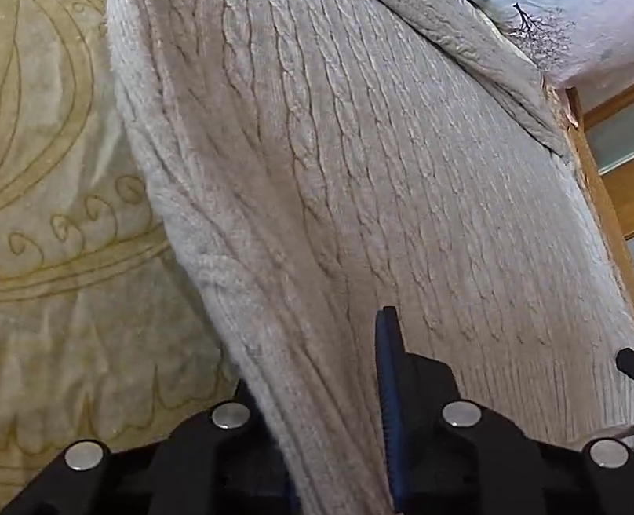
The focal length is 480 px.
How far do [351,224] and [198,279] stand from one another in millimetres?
73

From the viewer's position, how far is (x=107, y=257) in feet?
0.333

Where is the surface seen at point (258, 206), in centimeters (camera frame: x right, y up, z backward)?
(-1.5, 1.2, -11.8)

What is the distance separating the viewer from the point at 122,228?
4.19 inches

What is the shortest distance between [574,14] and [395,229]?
51.1 centimetres

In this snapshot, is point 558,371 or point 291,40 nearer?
point 291,40

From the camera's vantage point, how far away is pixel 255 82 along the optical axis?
15.0cm

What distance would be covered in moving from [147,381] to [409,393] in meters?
0.055

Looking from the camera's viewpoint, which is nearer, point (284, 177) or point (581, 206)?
point (284, 177)

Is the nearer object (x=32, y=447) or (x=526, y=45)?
(x=32, y=447)

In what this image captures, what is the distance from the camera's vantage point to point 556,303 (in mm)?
272

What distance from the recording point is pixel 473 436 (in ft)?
0.225

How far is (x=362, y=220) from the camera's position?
163 millimetres

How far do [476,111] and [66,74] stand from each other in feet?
0.918

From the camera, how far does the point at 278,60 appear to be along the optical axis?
0.538 ft

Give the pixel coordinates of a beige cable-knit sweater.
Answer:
(337, 132)

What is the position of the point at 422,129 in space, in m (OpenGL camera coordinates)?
(0.053, 0.064, -0.230)

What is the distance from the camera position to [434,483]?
6.5 cm
